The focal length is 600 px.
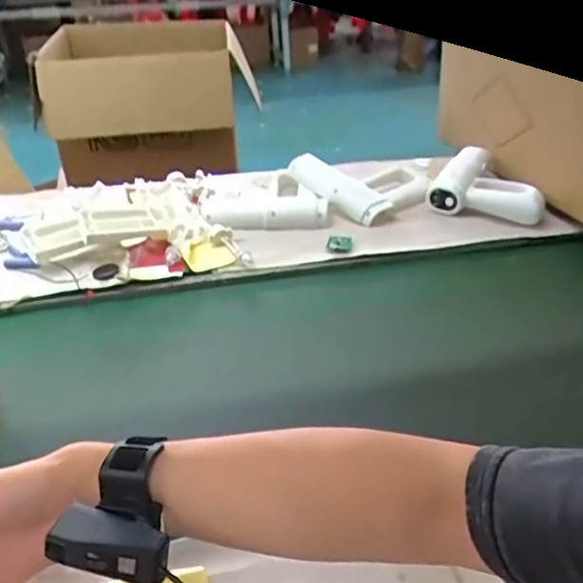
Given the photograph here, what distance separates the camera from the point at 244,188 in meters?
1.067

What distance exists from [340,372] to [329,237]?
20.9 centimetres

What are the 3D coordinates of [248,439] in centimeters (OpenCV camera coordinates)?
(-2.8, 9.4, 38.6)

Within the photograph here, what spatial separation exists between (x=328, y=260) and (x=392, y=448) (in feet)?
1.799

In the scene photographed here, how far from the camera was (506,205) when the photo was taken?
0.953 metres

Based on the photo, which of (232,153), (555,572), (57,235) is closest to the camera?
(555,572)

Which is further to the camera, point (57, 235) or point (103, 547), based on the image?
point (57, 235)

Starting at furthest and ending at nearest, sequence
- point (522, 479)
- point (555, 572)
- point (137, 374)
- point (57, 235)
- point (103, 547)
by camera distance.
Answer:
point (57, 235)
point (137, 374)
point (103, 547)
point (522, 479)
point (555, 572)

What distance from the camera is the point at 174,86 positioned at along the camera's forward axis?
1.451 m

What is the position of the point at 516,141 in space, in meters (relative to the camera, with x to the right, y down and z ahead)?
(0.393, -0.264, 1.057)

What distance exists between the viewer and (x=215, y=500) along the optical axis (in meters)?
0.385

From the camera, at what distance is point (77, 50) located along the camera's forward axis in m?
1.776

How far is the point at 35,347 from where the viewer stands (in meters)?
0.777

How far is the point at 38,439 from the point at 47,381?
129 millimetres

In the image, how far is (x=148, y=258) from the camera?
36.76 inches

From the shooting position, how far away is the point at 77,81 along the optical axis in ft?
4.694

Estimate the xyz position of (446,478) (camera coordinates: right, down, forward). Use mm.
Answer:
(88, 106, 341)

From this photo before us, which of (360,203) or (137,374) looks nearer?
(137,374)

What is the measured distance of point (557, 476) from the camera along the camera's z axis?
0.311 meters

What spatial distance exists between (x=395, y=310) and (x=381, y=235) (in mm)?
123

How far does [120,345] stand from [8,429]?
0.173 meters

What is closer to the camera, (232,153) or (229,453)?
(229,453)

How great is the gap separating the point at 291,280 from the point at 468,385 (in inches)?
11.10
